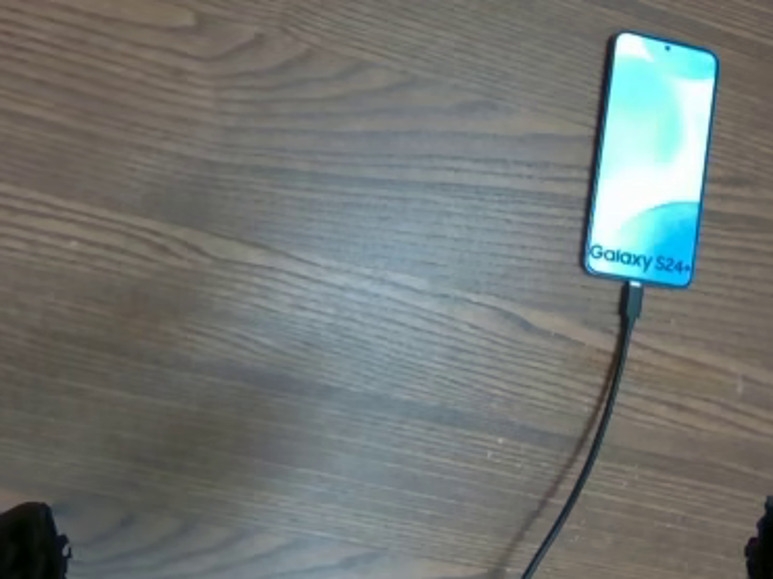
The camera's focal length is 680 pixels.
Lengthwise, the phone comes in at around 16 centimetres.
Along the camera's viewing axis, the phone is 43 centimetres out.
